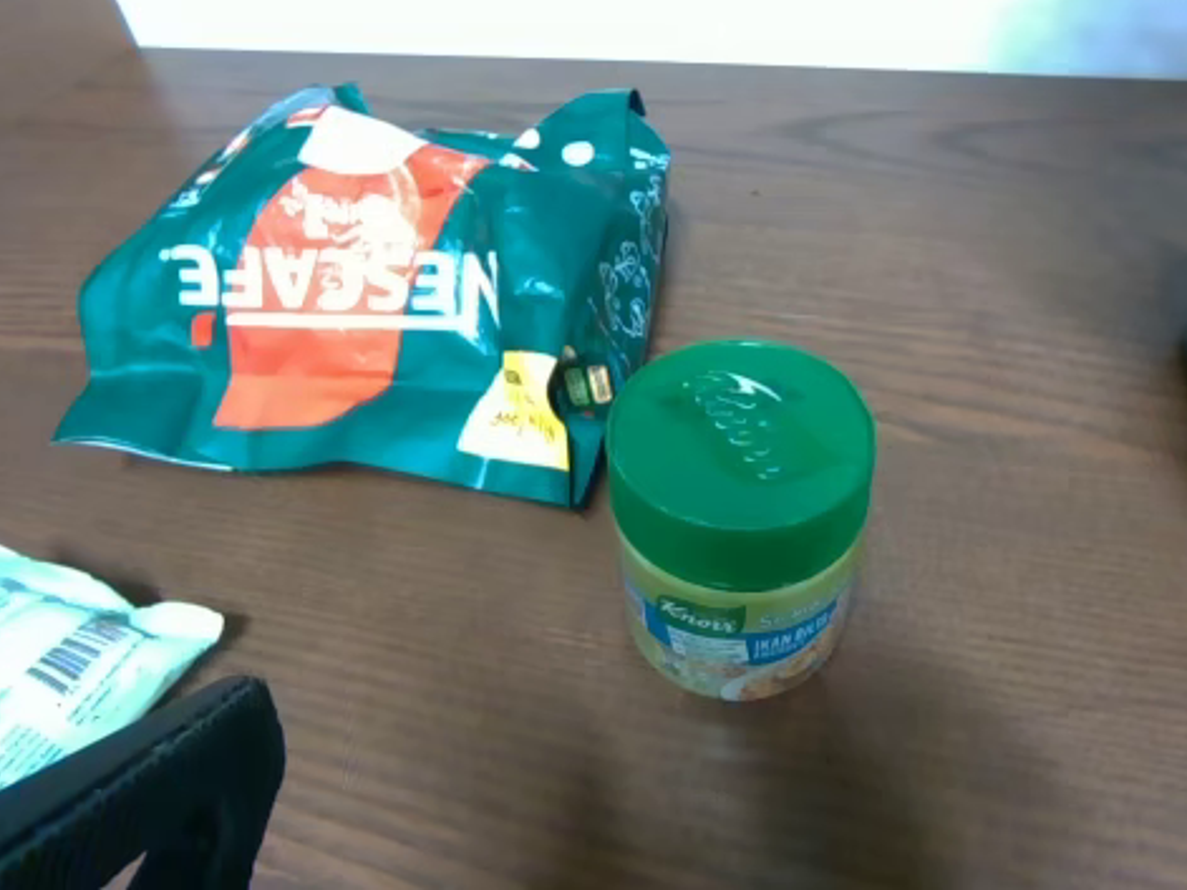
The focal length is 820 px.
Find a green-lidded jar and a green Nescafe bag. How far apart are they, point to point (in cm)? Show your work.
Green-lidded jar: pixel (742, 419), depth ~ 20.0 cm
Green Nescafe bag: pixel (371, 306), depth ~ 29.1 cm
Difference in the image plane ~ 13.1 cm
Depth difference = 29.1 - 20.0 = 9.1 cm
Total distance = sqrt(difference in the image plane**2 + depth difference**2) = sqrt(13.1**2 + 9.1**2) = 16.0 cm
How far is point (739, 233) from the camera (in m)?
0.413
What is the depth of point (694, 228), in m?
0.418
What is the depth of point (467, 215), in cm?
28.7
